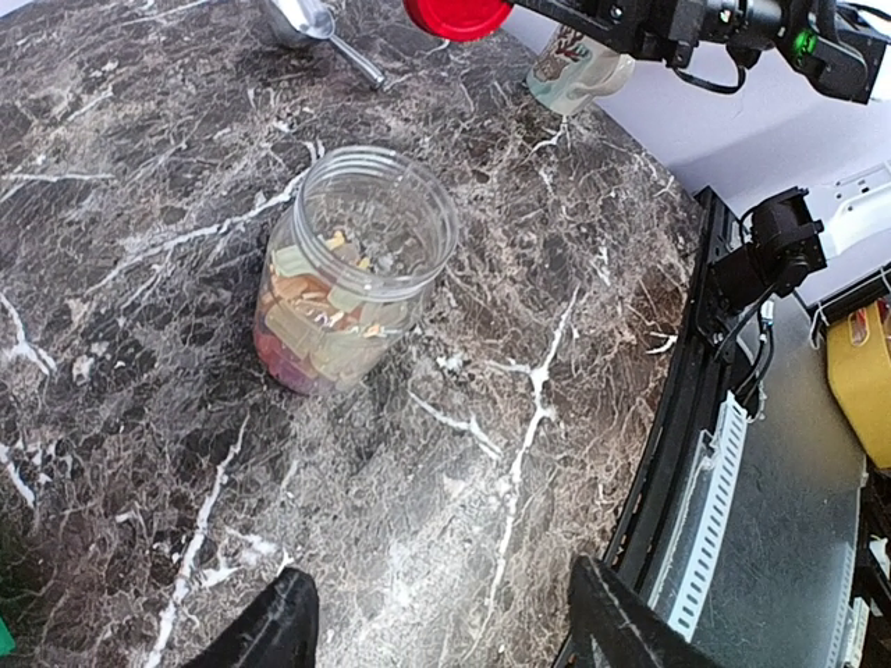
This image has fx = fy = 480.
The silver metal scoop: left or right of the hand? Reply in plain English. Left, I think.
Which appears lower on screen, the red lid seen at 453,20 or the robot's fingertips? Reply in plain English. The robot's fingertips are lower in the image.
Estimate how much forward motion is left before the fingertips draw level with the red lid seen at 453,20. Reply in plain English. About 19.1 cm, forward only.
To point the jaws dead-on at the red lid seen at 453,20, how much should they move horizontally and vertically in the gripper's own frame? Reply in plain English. Slide 0.6 cm right and 15.0 cm up.
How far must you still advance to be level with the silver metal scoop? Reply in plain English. Estimated 34.5 cm.
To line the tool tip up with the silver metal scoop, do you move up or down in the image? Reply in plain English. Shift up.
